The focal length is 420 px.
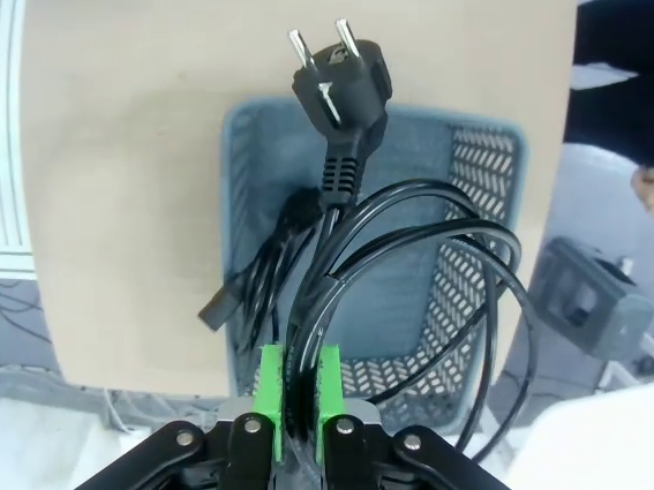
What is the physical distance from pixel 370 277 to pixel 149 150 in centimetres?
26.5

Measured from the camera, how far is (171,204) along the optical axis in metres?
0.402

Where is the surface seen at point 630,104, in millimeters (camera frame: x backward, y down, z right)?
(-550, -244, 511)

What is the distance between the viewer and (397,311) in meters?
0.467

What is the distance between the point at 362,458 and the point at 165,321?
0.410 m

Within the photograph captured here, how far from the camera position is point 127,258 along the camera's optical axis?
416 mm

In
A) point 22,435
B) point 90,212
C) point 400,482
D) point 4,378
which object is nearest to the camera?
point 400,482

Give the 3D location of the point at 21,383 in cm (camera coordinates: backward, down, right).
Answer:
(-142.4, 59.3, -135.3)

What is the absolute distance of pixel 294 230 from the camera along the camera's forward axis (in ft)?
1.072

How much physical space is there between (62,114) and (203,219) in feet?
0.622

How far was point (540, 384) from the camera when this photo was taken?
5.484 feet

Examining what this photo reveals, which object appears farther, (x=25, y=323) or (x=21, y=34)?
(x=25, y=323)

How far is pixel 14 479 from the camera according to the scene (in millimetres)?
1035

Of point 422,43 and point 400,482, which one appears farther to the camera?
point 422,43

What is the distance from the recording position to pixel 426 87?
385 millimetres

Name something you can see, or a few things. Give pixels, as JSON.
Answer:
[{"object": "coiled power cable", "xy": [347, 171]}]

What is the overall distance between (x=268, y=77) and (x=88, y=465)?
1.525 m

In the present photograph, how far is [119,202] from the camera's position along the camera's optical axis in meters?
0.394
